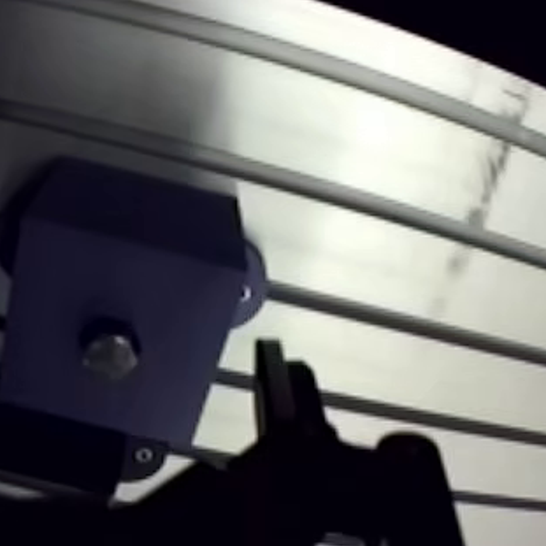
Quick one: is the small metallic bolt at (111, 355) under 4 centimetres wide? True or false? true
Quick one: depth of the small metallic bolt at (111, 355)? The small metallic bolt at (111, 355) has a depth from the camera of 21.9 centimetres.
